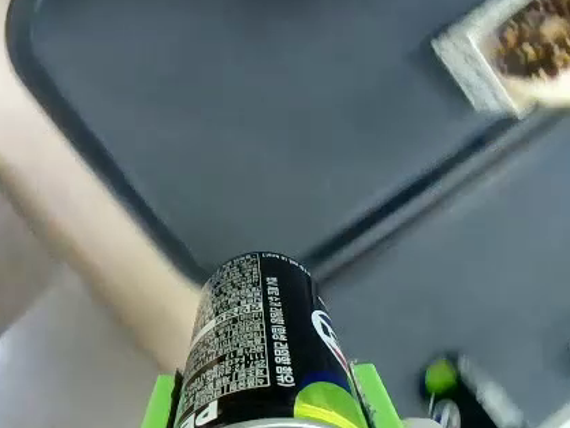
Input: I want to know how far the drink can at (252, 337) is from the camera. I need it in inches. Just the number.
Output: 5.1
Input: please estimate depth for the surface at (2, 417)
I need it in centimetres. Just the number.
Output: 32.6
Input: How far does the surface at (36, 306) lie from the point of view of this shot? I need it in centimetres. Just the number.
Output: 30.6
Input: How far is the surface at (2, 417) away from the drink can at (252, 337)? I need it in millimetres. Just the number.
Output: 319
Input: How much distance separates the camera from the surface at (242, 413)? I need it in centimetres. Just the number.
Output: 9.8
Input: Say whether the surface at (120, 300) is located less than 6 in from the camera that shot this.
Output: Nope
